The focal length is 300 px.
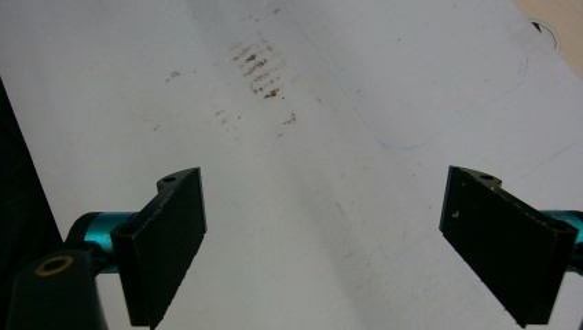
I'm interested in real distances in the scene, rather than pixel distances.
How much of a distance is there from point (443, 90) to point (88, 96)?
1.173ft

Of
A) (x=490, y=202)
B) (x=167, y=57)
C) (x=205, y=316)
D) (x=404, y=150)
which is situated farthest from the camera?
(x=167, y=57)

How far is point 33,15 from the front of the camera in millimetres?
328

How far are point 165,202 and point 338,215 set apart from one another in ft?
0.697

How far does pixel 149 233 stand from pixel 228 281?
216 millimetres

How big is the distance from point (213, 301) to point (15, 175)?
0.243 m

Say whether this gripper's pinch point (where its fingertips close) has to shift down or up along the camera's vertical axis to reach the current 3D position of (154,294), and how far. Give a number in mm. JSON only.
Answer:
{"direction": "down", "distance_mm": 23}

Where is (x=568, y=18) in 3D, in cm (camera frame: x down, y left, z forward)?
(-15.9, -30.2, 32.5)

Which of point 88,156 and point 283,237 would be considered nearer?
point 283,237

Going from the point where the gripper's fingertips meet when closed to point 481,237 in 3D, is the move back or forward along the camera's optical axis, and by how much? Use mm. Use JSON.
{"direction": "back", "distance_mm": 30}

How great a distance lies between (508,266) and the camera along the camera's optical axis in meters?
0.074

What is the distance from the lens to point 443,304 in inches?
9.95

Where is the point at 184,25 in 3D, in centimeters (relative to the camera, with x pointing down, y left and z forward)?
(-14.9, 11.3, 31.7)

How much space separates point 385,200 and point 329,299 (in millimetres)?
100

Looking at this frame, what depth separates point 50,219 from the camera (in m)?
0.295

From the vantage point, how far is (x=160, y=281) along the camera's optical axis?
7.1 centimetres

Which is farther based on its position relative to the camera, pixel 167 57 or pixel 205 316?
pixel 167 57

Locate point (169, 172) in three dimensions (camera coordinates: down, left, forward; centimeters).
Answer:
(0.8, 11.6, 28.5)

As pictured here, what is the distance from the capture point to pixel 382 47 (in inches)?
11.92

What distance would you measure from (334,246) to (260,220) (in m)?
0.070

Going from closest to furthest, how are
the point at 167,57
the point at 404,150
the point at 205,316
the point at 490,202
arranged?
1. the point at 490,202
2. the point at 205,316
3. the point at 404,150
4. the point at 167,57

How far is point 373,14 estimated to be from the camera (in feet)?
1.021

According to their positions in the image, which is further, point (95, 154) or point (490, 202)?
point (95, 154)

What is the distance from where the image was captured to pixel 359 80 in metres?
0.296

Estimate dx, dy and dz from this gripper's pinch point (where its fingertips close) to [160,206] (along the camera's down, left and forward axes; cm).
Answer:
(0.4, 4.1, -3.9)

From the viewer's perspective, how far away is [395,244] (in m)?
0.264

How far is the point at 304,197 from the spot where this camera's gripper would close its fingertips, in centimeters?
16.4
